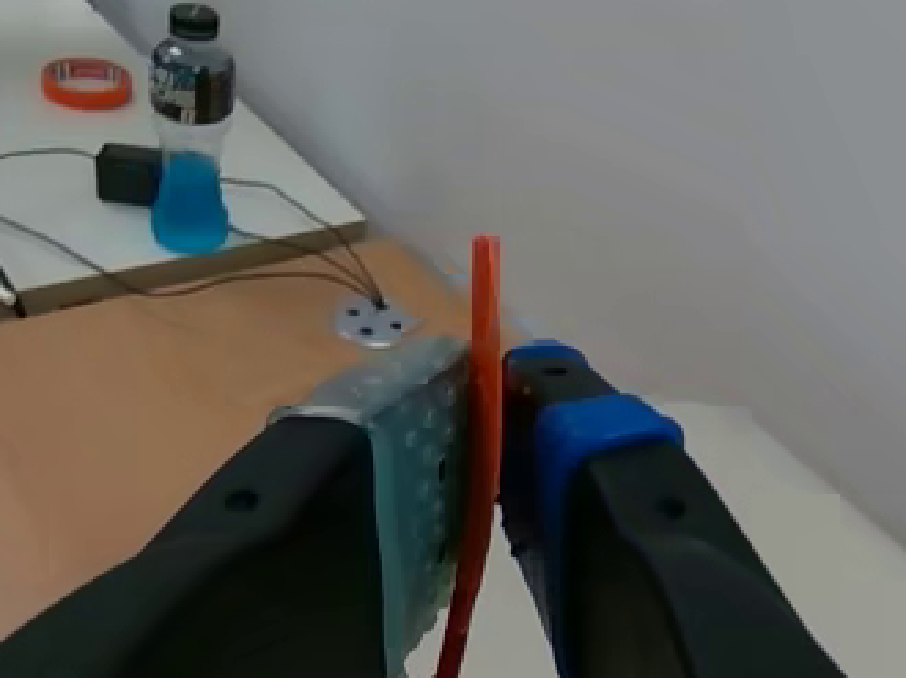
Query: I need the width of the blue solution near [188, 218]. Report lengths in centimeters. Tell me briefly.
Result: Maybe 6.0 centimetres.
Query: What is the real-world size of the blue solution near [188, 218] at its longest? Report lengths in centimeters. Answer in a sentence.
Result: That's around 9.3 centimetres.
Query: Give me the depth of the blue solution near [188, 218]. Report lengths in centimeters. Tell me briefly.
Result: Estimated at 97.8 centimetres.
